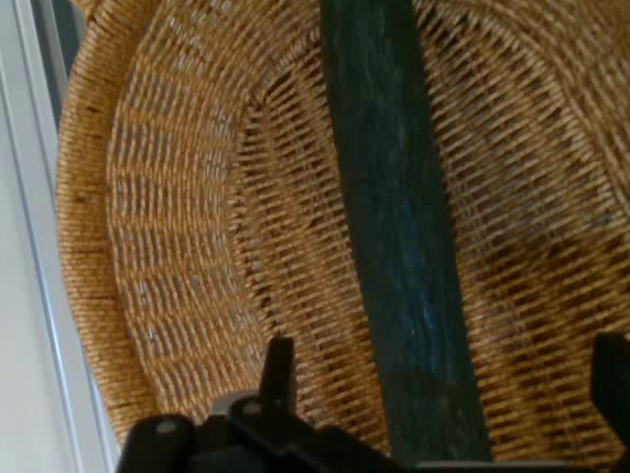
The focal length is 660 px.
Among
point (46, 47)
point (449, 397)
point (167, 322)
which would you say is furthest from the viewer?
point (46, 47)

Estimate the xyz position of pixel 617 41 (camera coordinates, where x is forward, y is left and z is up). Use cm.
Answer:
(21.6, -9.7, 6.3)

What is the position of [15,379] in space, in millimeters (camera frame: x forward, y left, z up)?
(464, 206, -99)

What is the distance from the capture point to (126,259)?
1.013ft

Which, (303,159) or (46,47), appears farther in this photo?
(46,47)

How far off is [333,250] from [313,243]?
1.1 centimetres

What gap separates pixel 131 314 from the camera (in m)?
0.305

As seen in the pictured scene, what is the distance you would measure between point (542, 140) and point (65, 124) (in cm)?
19.7

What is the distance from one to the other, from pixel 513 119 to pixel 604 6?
0.054m

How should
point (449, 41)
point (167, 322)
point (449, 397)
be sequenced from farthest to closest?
point (167, 322)
point (449, 41)
point (449, 397)

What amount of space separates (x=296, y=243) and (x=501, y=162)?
0.333 feet

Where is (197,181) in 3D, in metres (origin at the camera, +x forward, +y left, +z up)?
(0.319, 0.056, 0.026)

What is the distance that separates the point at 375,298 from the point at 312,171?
0.087 m

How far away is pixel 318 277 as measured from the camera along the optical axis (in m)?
0.307

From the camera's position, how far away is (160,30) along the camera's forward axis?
0.954ft

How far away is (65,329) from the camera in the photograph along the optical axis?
45.7 cm

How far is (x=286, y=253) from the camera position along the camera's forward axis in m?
0.314

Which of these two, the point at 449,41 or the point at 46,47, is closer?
the point at 449,41

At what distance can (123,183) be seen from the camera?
1.011 feet

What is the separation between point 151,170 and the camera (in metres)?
0.313

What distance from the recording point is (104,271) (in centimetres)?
30.3

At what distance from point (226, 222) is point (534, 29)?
0.525ft

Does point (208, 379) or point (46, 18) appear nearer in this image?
point (208, 379)
